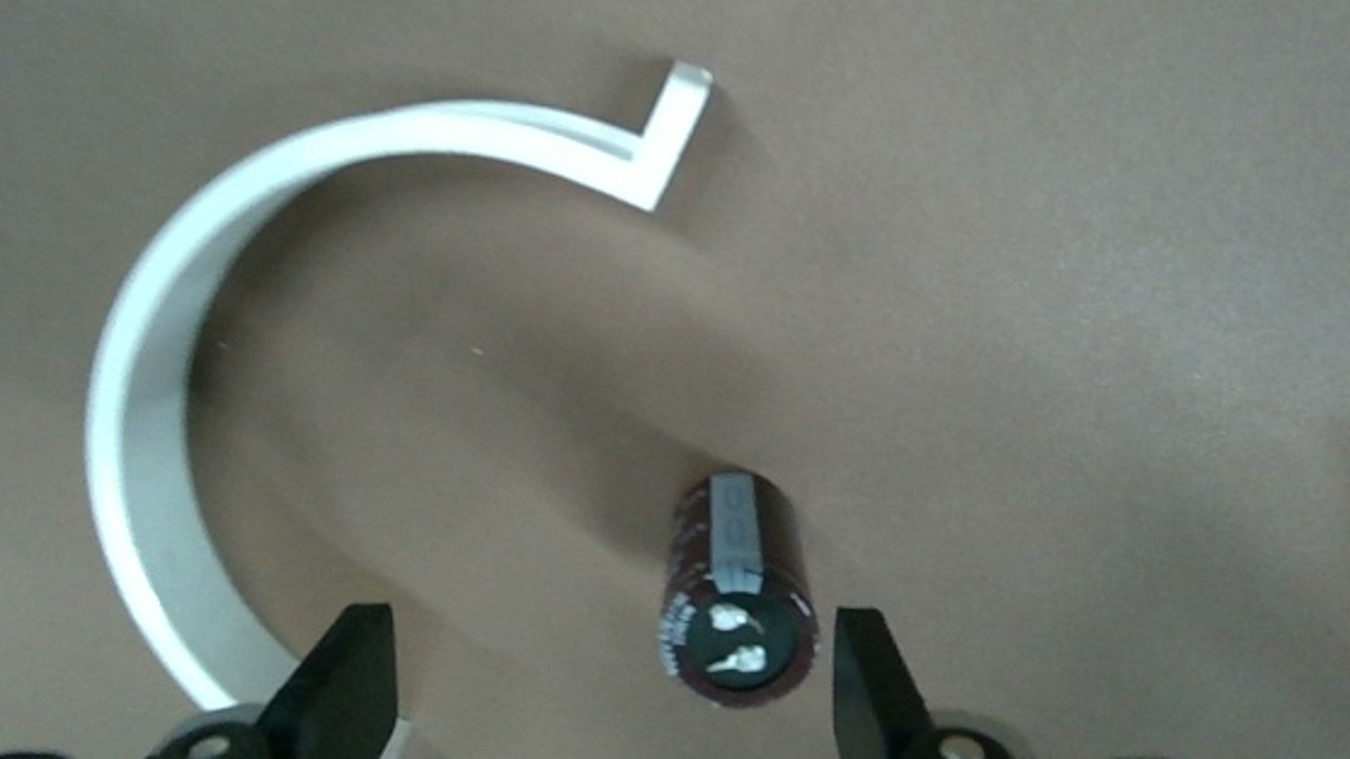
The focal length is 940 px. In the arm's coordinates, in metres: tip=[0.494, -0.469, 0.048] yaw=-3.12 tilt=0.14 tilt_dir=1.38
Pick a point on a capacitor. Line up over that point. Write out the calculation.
Capacitor: pixel (738, 624)
Where the gripper would land: (633, 543)
Gap right in the image ≈ 0.022 m
Gap up in the image ≈ 0.010 m, ignoring height (the point only appears below the landing spot because of the viewpoint)
Image right, in the arm's axes = (cos(yaw), sin(yaw)) = (cos(-3.12), sin(-3.12)) = (-1.000, -0.022)
Image up, in the arm's axes = (-sin(yaw), cos(yaw)) = (0.022, -1.000)
Move = gap right × image right + gap up × image up = 0.022 × (-1.000, -0.022) + 0.010 × (0.022, -1.000) = (-0.022, -0.010) m
Target = tip + move = (0.494, -0.469) + (-0.022, -0.010) = (0.472, -0.479) m
Length of the move = √((-0.022)² + (-0.010)²) = 0.024 m
Lined up already (within 0.02 m)? 0.024 ≥ 0.02, so no
